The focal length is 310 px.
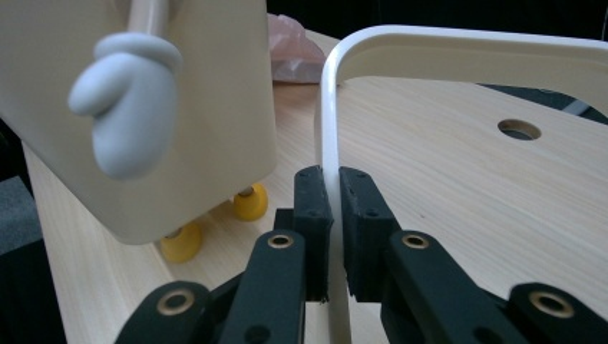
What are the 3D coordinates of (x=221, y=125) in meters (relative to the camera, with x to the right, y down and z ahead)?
(-0.051, -0.029, 0.195)

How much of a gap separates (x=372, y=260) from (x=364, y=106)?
16.34 inches

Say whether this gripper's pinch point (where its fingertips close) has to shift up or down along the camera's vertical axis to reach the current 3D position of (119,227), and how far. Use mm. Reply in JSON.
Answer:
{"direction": "down", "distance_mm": 29}

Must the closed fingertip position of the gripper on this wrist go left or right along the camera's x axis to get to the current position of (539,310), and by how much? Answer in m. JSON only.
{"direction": "right", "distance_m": 0.032}

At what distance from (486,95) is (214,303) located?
0.530 metres

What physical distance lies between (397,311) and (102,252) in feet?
1.028

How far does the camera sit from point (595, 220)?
29.3cm

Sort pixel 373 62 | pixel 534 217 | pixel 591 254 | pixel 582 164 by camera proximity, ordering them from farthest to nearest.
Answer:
pixel 582 164 → pixel 534 217 → pixel 591 254 → pixel 373 62

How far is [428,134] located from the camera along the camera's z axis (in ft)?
1.337

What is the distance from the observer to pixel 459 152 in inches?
14.81

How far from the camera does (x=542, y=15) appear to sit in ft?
5.959

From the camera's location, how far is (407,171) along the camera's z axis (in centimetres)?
35.7

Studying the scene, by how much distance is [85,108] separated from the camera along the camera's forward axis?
9.6 centimetres

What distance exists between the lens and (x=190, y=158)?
0.193m

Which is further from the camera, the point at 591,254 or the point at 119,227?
the point at 591,254

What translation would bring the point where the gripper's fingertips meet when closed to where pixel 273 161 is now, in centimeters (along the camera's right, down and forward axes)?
(-3.3, -1.5, 13.8)

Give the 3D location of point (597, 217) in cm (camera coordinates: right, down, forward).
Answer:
(28.0, 4.4, 29.5)

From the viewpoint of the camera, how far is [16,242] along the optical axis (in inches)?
43.06

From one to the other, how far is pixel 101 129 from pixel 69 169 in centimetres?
8.3

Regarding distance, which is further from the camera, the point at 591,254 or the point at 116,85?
the point at 591,254

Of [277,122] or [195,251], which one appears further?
[277,122]

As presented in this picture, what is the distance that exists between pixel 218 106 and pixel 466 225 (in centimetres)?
25.0

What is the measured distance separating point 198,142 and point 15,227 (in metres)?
1.410

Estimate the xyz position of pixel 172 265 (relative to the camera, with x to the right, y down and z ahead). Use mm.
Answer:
(-118, 85, 279)

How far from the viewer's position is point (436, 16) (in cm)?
155.5

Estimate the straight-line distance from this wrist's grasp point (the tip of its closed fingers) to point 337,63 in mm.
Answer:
63

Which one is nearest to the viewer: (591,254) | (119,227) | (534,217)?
(119,227)
